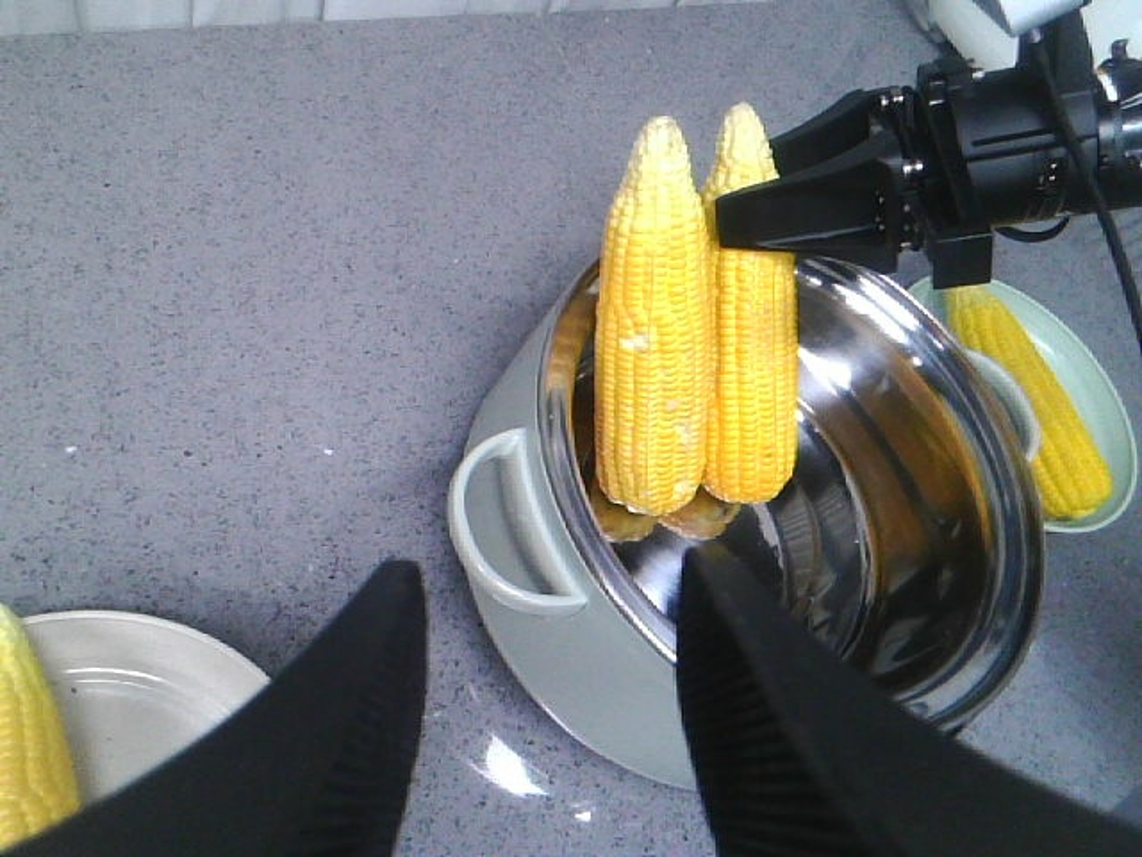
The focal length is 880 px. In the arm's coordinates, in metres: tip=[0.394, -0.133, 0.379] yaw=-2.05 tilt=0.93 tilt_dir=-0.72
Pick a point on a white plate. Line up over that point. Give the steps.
White plate: pixel (140, 682)
Where the gripper would land: (302, 803)
Gap right in the image ≈ -0.070 m
Gap up in the image ≈ 0.040 m
Image right, in the arm's axes = (cos(yaw), sin(yaw)) = (cos(-2.05), sin(-2.05)) = (-0.461, -0.887)
Image up, in the arm's axes = (-sin(yaw), cos(yaw)) = (0.887, -0.461)
Move = gap right × image right + gap up × image up = -0.070 × (-0.461, -0.887) + 0.040 × (0.887, -0.461) = (0.068, 0.044) m
Goal = tip + move = (0.394, -0.133) + (0.068, 0.044) = (0.462, -0.089) m
Distance to move = √(0.068² + 0.044²) = 0.081 m
Lined up before the move (within 0.02 m)? 0.081 ≥ 0.02, so no
